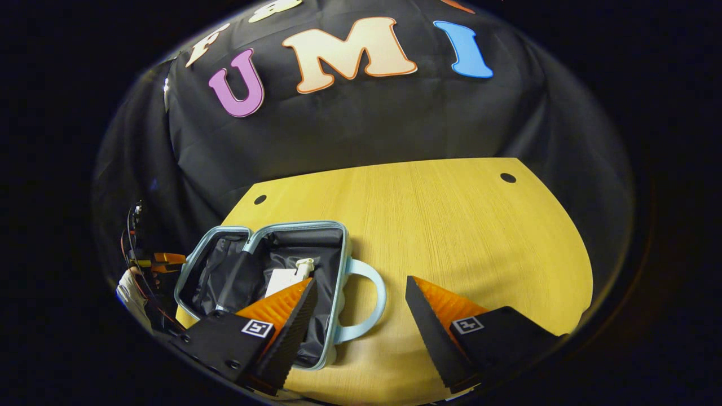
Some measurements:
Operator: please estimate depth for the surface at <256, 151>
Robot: Around 0.589 m
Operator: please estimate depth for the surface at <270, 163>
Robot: Around 0.633 m
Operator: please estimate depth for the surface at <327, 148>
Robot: Around 0.576 m
